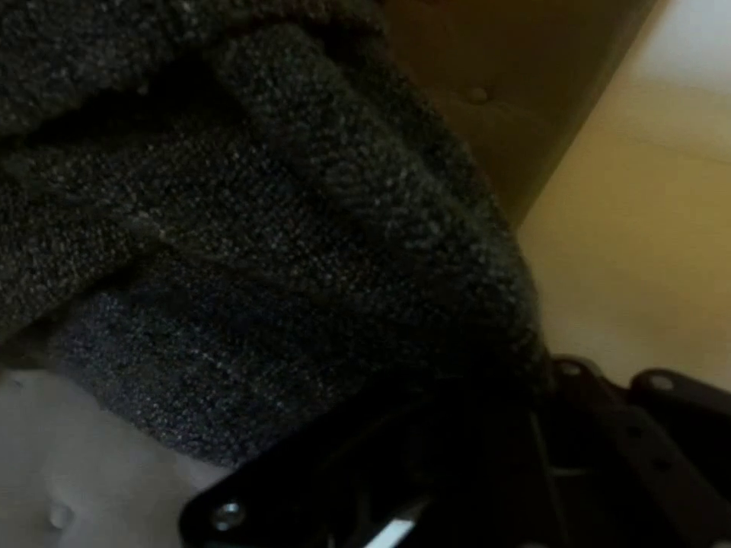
Do you think the smooth cream wall near x=679, y=258 or the spot at x=573, y=390 is closer to the camera? Return JSON. -> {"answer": "spot at x=573, y=390"}
Compute the depth of the spot at x=116, y=465 in camera coordinates. Answer in centimeters. Return JSON. -> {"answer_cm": 54.3}
Find the distance between the spot at x=139, y=526 and the camera. Answer in centimeters. Return JSON. -> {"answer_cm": 53.5}
In this picture, how far from the camera is the spot at x=85, y=439? Answer in centimeters. Return JSON. -> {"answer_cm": 55.0}
how far the smooth cream wall near x=679, y=258 from the spot at x=139, y=526
Answer in centimeters. Return JSON. -> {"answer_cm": 55.6}
